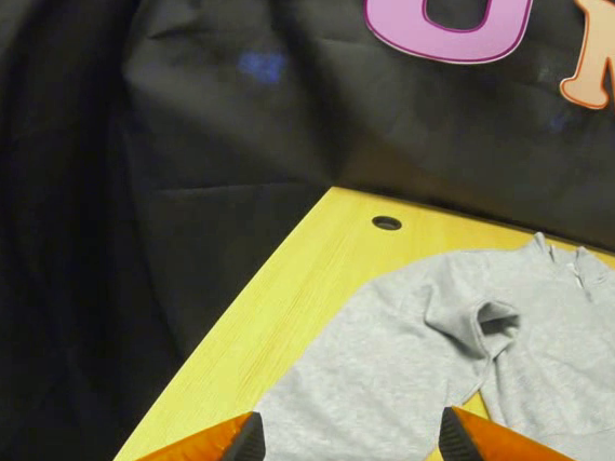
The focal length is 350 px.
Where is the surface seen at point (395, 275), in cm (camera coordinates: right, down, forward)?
(11.2, 6.6, 43.1)

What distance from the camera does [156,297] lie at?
718 millimetres

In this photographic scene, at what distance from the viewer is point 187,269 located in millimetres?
709

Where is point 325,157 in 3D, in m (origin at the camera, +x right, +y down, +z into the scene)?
(0.033, -0.166, 0.670)

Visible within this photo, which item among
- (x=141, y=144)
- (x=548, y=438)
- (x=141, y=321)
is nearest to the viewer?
(x=548, y=438)

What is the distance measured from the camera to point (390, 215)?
61.6 cm

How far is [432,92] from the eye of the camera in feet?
1.758

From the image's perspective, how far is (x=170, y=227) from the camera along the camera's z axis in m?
0.663

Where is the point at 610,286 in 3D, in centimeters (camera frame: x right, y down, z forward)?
(51.0, 9.1, 41.4)

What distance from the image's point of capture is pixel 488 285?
1.391 feet

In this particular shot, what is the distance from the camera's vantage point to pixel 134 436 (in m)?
0.208

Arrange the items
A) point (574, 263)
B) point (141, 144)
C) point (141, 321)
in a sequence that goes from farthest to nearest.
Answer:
point (141, 321), point (141, 144), point (574, 263)

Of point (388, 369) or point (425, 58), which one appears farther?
point (425, 58)

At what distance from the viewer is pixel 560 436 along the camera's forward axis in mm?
197

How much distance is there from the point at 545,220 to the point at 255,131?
1.967 feet

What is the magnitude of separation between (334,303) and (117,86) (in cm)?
56.0

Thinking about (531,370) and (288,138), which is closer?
(531,370)

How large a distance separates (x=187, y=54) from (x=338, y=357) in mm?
602

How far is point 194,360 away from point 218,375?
3.3 cm

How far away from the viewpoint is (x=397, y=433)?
227 millimetres

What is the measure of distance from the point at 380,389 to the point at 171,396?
18.9cm

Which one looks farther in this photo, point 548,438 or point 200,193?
point 200,193

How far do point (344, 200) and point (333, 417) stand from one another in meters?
0.486
